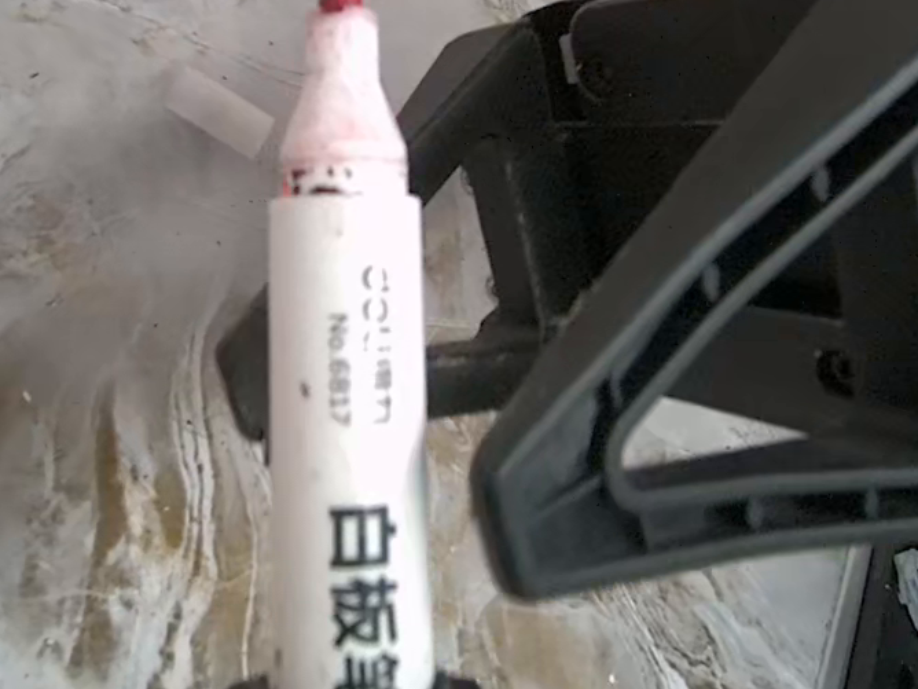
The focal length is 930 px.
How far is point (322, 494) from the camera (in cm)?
8.9
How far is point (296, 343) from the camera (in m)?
0.092
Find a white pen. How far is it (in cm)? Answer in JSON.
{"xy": [349, 321], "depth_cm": 9.1}
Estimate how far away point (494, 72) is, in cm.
15.8
